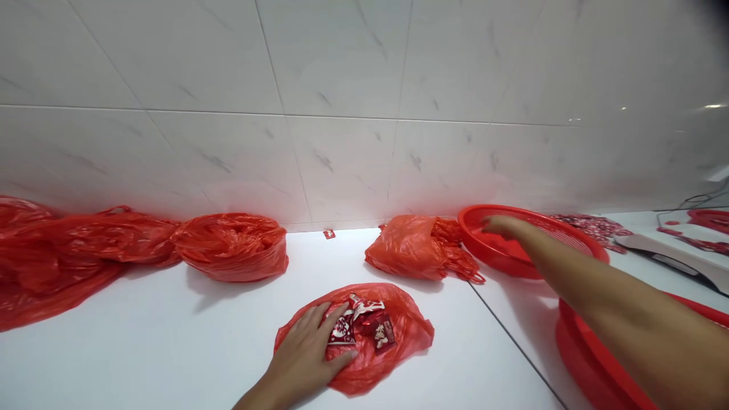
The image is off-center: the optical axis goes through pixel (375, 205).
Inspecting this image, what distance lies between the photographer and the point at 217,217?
485 millimetres

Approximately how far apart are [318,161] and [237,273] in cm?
38.3

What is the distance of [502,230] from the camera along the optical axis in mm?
449

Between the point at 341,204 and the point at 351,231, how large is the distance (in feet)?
0.538

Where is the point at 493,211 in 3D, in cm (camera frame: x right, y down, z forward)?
(41.8, 3.0, 63.9)

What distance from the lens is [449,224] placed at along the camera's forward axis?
52.2 centimetres

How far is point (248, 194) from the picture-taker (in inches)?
19.94

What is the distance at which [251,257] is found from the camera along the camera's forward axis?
367 mm

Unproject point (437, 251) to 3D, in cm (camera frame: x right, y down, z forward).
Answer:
(12.7, 12.9, 37.0)

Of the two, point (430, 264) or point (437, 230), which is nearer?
point (430, 264)

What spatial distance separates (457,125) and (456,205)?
1.188 ft

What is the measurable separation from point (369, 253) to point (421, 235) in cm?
14.1

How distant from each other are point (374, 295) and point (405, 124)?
536 mm

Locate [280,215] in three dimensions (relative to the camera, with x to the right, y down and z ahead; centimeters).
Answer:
(-30.9, 4.7, 58.2)

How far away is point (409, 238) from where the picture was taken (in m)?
0.424

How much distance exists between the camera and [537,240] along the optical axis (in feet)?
1.073

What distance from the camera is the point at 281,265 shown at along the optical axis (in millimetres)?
462

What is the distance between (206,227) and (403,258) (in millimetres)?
553

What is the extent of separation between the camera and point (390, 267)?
43.5 cm
